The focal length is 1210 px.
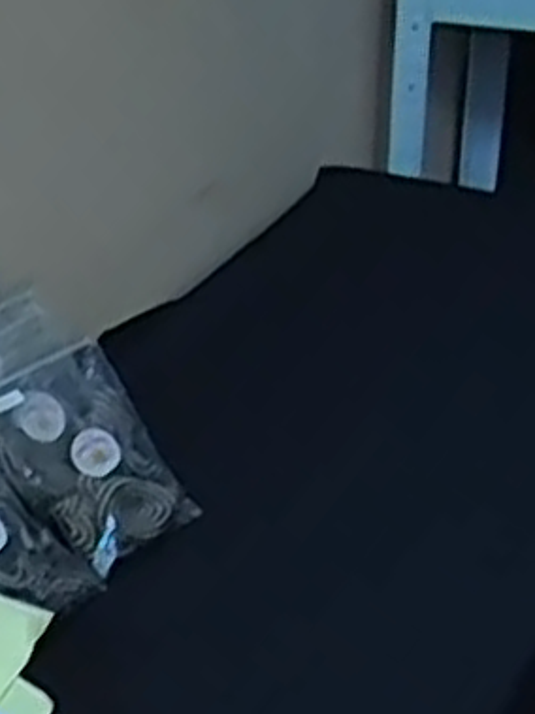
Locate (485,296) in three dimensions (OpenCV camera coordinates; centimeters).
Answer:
(23.9, -6.5, 137.0)

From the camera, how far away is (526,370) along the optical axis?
139.2 cm

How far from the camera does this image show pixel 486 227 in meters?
1.331

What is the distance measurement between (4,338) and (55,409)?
0.205ft

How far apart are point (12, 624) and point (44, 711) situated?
0.057 metres

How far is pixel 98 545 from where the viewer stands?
0.715m

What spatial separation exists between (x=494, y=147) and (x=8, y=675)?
109.8 cm

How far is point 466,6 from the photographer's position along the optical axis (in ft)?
4.157

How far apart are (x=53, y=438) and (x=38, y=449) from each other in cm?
1.3

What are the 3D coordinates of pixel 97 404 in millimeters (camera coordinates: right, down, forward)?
(-107, 30, 754)

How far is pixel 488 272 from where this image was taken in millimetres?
1355

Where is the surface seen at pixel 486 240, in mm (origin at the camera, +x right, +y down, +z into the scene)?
(236, -124, 1348)

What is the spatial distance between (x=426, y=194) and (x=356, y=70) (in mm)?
145

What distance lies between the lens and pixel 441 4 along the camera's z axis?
1.269 metres

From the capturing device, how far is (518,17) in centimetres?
123.5

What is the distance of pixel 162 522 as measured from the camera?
745 mm

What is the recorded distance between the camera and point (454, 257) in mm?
1361
